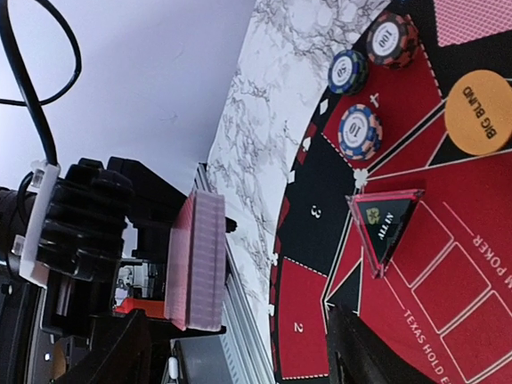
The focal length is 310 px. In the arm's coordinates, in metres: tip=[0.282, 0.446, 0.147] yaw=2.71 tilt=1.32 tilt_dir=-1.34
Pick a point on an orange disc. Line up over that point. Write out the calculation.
Orange disc: pixel (481, 110)
Spot straight below the gripper: (446, 290)
Error right in the image: about 0.052 m
Error up in the image: about 0.091 m
Image right, in the arm's axes = (cos(yaw), sin(yaw)) = (cos(2.71), sin(2.71)) = (-0.908, 0.418)
Image up, in the arm's axes = (-sin(yaw), cos(yaw)) = (-0.418, -0.908)
Move = error right * image right + error up * image up = 0.052 * (-0.908, 0.418) + 0.091 * (-0.418, -0.908) = (-0.085, -0.061) m
Target = tip + move = (0.282, 0.446) + (-0.085, -0.061) = (0.197, 0.385) m
Length of the move = sqrt((-0.085)^2 + (-0.061)^2) = 0.105 m
Lined up before the move (within 0.02 m)? 0.105 >= 0.02, so no
